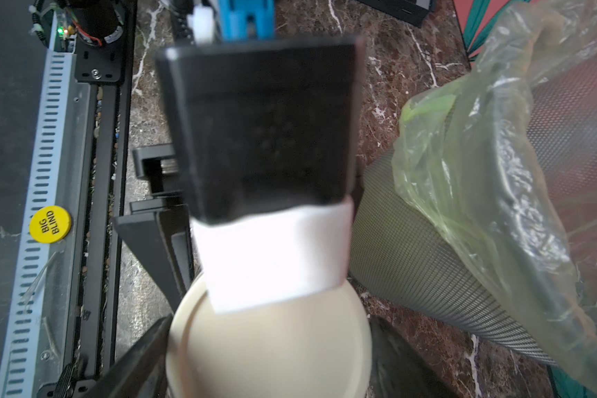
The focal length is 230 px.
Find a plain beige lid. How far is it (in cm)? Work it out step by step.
Pixel: (248, 362)
Opposite edges: (169, 337), (370, 337)
Apparent span = 370 - 169 = 201 px
True span ≈ 7.7 cm
Depth = focal length × true span / apparent span = 230 × 7.7 / 201 = 8.8 cm
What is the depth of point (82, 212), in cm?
34.9
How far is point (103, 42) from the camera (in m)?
0.391
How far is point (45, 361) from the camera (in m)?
0.306
